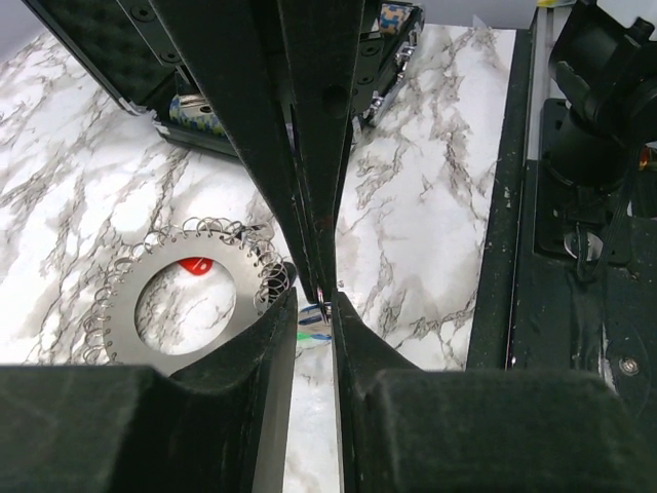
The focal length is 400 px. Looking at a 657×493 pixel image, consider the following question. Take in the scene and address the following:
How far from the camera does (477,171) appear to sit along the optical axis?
0.388 meters

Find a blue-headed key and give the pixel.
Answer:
(313, 331)

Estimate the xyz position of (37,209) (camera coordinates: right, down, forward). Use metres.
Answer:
(-0.306, -0.044, 0.414)

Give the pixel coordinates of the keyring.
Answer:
(248, 313)

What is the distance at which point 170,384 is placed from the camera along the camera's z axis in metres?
0.040

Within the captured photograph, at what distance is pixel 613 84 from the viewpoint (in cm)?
25.5

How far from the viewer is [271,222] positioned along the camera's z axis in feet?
1.234

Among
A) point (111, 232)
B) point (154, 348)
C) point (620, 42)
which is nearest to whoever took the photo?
point (620, 42)

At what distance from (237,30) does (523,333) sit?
28.7cm

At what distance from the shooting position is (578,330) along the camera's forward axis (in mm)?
294

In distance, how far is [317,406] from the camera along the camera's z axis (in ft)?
0.925

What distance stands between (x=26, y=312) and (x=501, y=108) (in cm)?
50.5

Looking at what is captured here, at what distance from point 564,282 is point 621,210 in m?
0.082

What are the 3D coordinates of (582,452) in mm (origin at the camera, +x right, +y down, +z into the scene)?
(19, 15, 29)

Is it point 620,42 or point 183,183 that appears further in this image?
point 183,183

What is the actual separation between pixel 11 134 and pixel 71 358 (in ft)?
1.129

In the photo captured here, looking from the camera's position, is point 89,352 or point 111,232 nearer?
point 89,352

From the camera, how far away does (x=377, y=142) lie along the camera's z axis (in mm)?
422

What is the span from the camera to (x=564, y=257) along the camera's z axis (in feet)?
1.068
